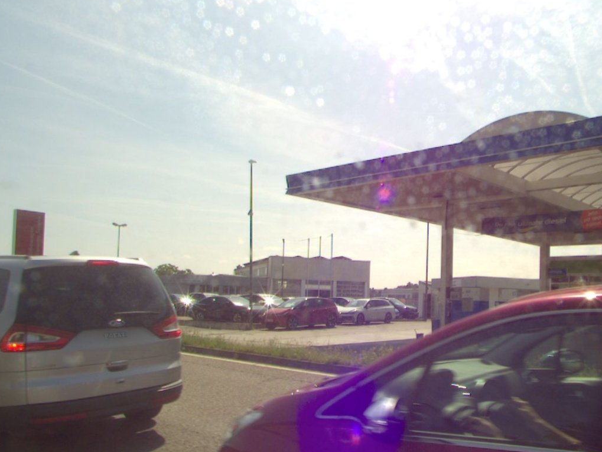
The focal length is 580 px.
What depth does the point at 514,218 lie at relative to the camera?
20092 millimetres

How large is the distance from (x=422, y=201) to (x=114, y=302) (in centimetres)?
1659

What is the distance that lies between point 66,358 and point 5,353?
0.45 metres

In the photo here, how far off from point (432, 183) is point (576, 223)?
5.08 meters

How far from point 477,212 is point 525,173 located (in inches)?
186

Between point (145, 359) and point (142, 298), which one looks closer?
point (145, 359)

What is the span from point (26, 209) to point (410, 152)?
15871mm

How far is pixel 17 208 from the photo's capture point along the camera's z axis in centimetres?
2442

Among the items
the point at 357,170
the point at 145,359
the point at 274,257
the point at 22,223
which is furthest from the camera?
the point at 274,257

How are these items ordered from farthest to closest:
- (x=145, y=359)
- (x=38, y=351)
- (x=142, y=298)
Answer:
(x=142, y=298) > (x=145, y=359) > (x=38, y=351)

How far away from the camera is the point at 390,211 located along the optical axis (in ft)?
80.6

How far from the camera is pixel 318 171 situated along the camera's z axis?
20189 mm

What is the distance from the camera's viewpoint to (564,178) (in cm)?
1833

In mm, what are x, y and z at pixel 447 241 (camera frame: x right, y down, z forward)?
(5541, 562, 21407)

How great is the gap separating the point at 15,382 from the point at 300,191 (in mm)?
16354

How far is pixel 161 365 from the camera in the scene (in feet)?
18.4

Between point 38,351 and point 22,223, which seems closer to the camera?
point 38,351

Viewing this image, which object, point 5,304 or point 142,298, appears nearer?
point 5,304

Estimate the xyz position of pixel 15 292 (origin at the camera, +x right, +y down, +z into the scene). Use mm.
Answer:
(-2349, 542, 5079)

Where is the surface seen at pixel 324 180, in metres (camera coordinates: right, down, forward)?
(0.86, -1.49, 20.02)

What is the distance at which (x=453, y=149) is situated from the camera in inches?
637

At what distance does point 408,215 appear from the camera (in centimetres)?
2563

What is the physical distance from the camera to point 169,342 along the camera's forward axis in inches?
224
